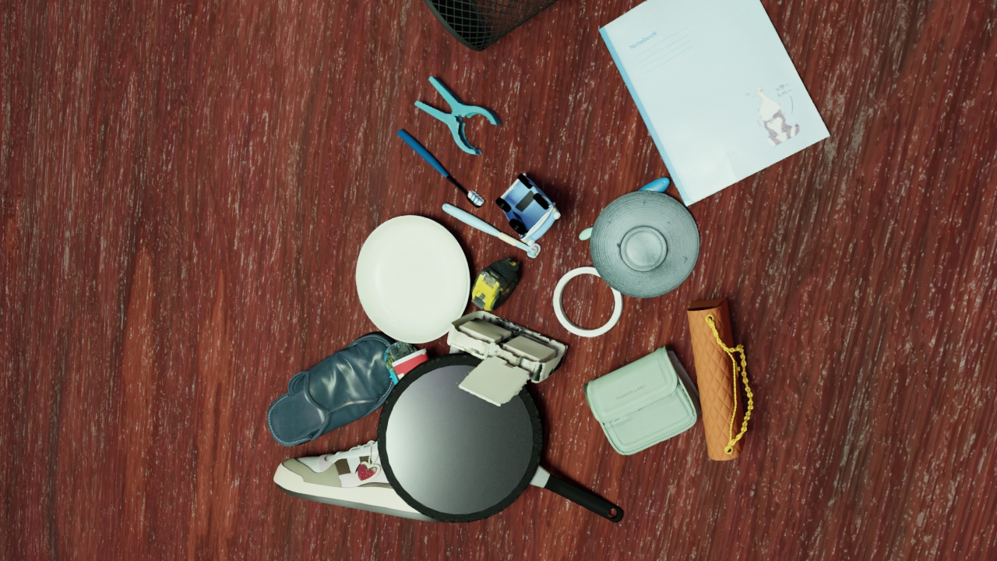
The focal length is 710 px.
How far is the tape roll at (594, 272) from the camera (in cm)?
94.8
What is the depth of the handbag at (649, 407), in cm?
90.8
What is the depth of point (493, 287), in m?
0.943
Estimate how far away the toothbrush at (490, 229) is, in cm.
98.8
